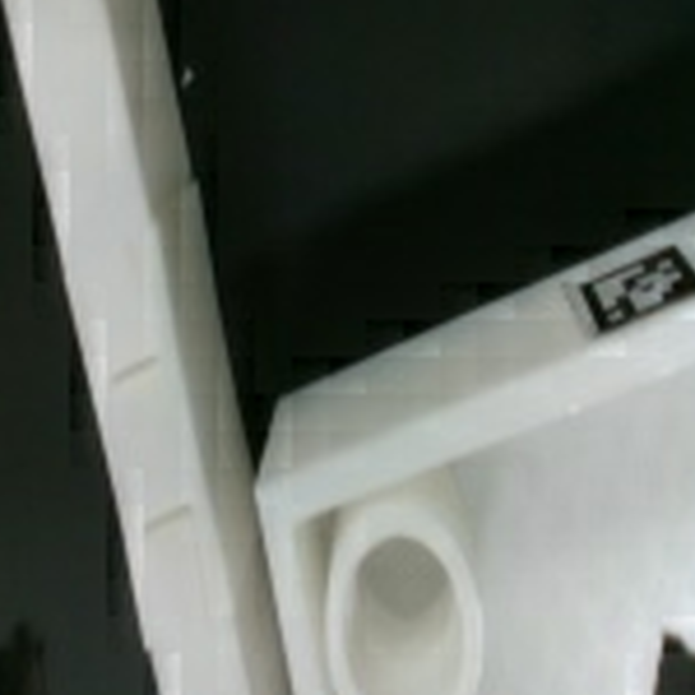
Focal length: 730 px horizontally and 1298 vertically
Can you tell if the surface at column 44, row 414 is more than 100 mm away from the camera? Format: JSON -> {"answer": true}
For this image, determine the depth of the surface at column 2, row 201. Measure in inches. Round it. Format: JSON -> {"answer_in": 7}
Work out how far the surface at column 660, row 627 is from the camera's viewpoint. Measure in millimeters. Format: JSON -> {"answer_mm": 180}
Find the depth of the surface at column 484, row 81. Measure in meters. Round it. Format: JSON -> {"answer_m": 0.16}
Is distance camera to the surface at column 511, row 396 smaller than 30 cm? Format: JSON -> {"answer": true}
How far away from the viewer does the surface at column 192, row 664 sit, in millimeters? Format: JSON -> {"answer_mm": 164}
